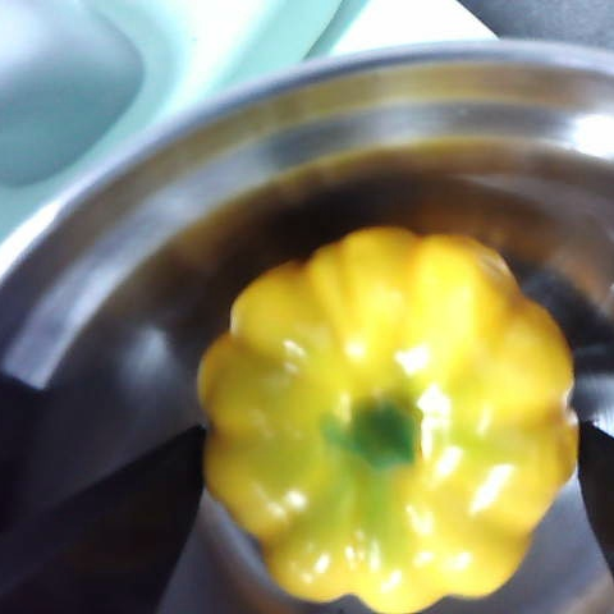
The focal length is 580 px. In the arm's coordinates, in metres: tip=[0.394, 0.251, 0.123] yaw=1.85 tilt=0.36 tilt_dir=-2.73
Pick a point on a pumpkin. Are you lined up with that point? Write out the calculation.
Pumpkin: at (389, 409)
Where the gripper would land: (396, 443)
Error right in the picture ≈ -0.001 m
Error up in the picture ≈ 0.013 m
Picture right, in the arm's axes = (cos(yaw), sin(yaw)) = (cos(1.85), sin(1.85)) = (-0.276, 0.961)
Picture up, in the arm's axes = (-sin(yaw), cos(yaw)) = (-0.961, -0.276)
Move = error right × picture right + error up × picture up = -0.001 × (-0.276, 0.961) + 0.013 × (-0.961, -0.276) = (-0.012, -0.005) m
Goal = tip + move = (0.394, 0.251) + (-0.012, -0.005) = (0.382, 0.246) m
Distance to move = √((-0.012)² + (-0.005)²) = 0.013 m
Lined up (within 0.02 m)? 0.013 < 0.02, so yes
